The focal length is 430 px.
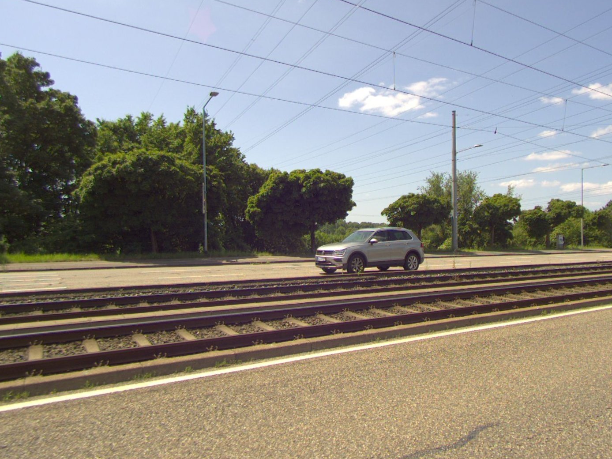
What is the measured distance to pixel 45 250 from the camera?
24210 millimetres

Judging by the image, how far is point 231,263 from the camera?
2082cm

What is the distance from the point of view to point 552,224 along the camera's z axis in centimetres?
5183

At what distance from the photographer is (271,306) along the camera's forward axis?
861 centimetres

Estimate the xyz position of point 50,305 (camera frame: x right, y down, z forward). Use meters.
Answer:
(-5.16, 1.47, 8.72)

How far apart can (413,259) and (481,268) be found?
2904 mm

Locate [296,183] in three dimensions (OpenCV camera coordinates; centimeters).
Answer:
(-64, -285, 2784)

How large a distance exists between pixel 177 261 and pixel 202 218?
613 cm

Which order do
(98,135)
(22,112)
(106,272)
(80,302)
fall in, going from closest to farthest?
(80,302) < (106,272) < (22,112) < (98,135)

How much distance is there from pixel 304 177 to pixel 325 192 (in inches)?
76.3

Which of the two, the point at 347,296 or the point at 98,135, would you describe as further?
the point at 98,135

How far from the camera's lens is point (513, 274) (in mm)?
14436

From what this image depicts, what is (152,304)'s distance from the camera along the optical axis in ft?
30.5

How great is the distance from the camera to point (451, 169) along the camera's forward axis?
36.9 meters

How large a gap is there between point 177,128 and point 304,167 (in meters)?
19.0

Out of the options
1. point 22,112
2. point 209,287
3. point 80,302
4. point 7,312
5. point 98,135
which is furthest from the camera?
point 98,135

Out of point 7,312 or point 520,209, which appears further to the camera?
point 520,209

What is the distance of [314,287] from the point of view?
1191cm

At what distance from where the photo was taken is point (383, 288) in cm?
1147

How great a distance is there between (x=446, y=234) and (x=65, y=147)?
32181 mm

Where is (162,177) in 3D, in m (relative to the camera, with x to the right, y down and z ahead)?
(-7.41, -2.58, 22.37)

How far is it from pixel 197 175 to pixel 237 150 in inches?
782

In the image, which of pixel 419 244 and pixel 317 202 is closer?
pixel 419 244
